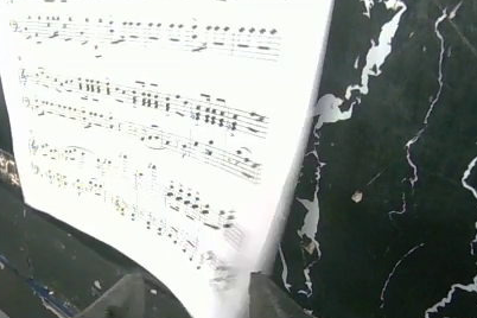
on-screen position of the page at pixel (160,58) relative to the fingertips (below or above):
above
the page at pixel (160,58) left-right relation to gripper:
left
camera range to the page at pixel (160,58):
18.9 centimetres
